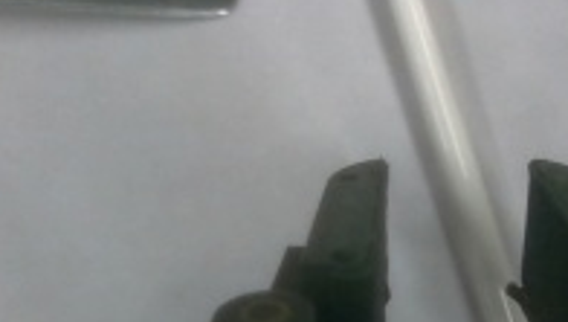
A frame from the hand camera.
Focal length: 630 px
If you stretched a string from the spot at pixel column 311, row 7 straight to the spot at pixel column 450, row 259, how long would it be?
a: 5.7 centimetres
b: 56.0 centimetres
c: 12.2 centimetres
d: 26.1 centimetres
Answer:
a
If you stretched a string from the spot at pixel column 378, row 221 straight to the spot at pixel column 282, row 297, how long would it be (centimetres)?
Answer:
1.7 centimetres
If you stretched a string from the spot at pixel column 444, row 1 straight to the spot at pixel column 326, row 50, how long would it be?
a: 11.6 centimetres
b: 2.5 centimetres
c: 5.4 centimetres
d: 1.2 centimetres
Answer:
b
